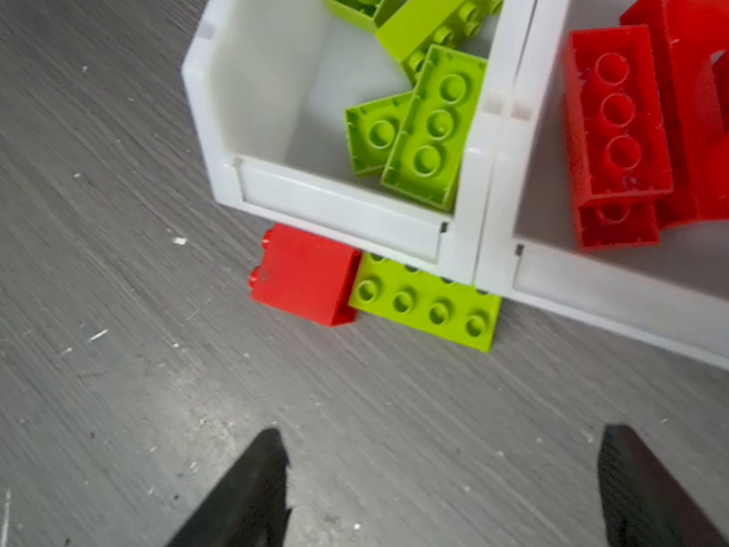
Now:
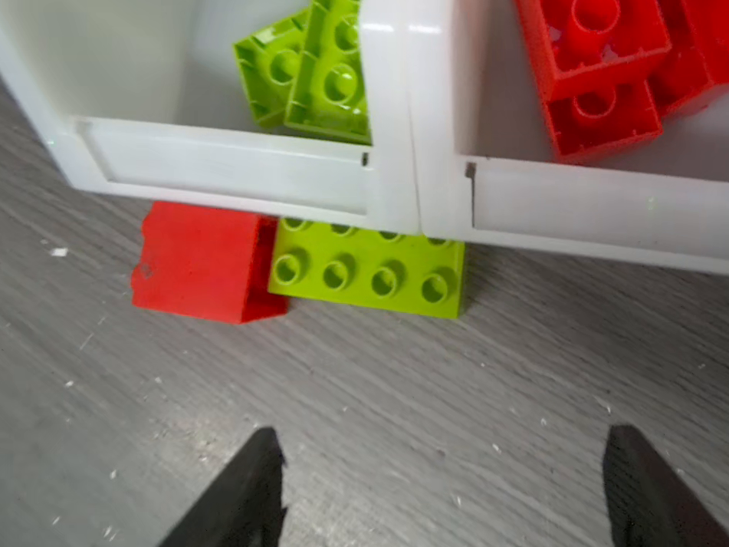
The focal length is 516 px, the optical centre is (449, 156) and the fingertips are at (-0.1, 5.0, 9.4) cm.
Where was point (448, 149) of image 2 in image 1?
[507, 233]
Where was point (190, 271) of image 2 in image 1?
[296, 280]
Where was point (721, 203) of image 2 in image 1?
[693, 306]
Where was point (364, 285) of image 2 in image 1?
[423, 314]
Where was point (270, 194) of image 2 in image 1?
[363, 234]
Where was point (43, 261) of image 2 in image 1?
[166, 245]
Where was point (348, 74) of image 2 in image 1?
[433, 154]
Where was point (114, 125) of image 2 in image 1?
[261, 164]
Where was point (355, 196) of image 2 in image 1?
[429, 249]
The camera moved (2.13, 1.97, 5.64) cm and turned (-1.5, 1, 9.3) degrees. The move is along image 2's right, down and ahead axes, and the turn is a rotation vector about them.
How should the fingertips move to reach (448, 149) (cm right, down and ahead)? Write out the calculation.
Same point in image 1: (507, 233)
Lens distortion: small, but non-square pixels can throw off triangulation
Depth by eye ≈ 13.0 cm
Right of the camera = (x − centre x) × depth / focal length = (448 − 449) × 13.0 / 516 = 0.0 cm
Down from the camera = (y − centre y) × depth / focal length = (149 − 156) × 13.0 / 516 = -0.2 cm
From the fingertips = (right, down, depth) − fingertips = (0.0, -0.2, 13.0) − (-0.1, 5.0, 9.4) = (0.1, -5.2, 3.6) cm
Is that point where the fingertips would close? no
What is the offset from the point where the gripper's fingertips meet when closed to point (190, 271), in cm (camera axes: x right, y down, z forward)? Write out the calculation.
Same point in image 1: (296, 280)
Lens distortion: small
Without the rotation = (296, 280) rotated by (1.5, -1, -9.3) degrees = (308, 290)
Disparity in x = 308 − 190 = 118 px
Pixels from centre = 308 − 449 = -141 px
Depth = (focal length × move right − pixels from centre × move ahead) / disparity = (516 × 2.13 − (-141) × 5.64) / 118 = (1099.08 − (-795.24)) / 118 = 1894.32 / 118 = 16.1 cm
Right of the camera ≈ -8.0 cm
Down from the camera ≈ 3.4 cm
From the fingertips = (right, down, depth) − fingertips = (-8.0, 3.4, 16.1) − (-0.1, 5.0, 9.4) = (-7.9, -1.6, 6.7) cm
Is that point where the fingertips would close? no
